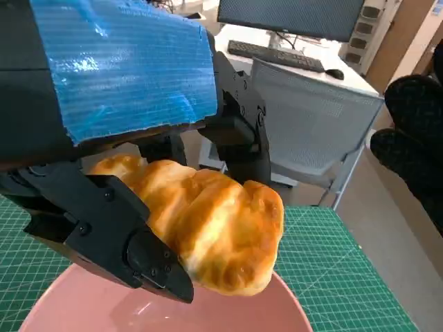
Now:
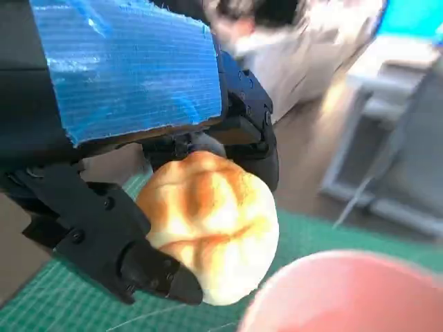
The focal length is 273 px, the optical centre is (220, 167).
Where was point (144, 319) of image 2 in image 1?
out of view
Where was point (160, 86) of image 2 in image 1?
moved
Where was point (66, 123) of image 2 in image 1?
on the gripper
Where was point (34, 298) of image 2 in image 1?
out of view
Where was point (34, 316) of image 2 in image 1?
out of view
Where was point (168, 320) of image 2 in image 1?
out of view
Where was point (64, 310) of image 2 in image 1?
out of view
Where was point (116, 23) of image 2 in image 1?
on the gripper
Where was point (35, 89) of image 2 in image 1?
on the gripper
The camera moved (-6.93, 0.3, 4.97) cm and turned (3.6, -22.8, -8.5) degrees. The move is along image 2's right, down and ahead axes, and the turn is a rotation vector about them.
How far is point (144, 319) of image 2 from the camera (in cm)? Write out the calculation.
Same point in image 1: out of view, so can't triangulate
Depth: about 23.8 cm
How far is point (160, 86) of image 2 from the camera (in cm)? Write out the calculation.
Same point in image 1: it moved, so can't triangulate
Depth: about 7.0 cm
